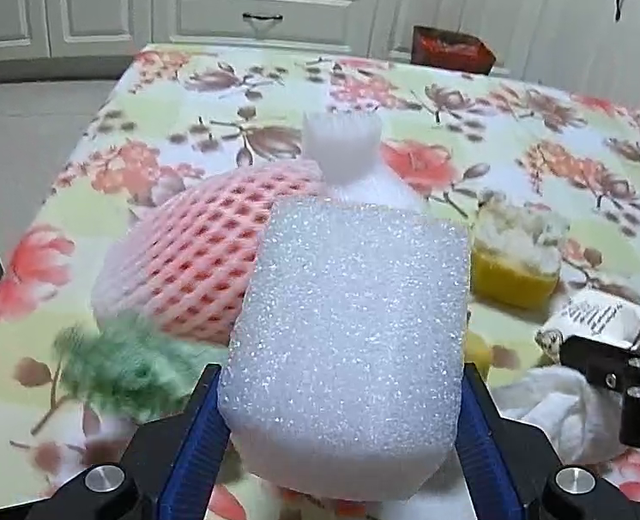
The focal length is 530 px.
- Which of point (40, 220) and point (329, 407) is the camera farther from? Reply in plain English.
- It would be point (40, 220).
- What's the depth to the white foam block at pixel (347, 342)? Reply in plain English.
- I'd say 11.0 cm.
- Quick one: depth of the cup at pixel (594, 317)? Reply in plain English.
- Roughly 22.4 cm.
- distance from camera to the green cloth at pixel (131, 359)? Reply in plain English.
- 19.8 cm.
- Say which is nearer to the lens: point (397, 53) or point (369, 368). Reply in plain English.
- Point (369, 368) is nearer the lens.
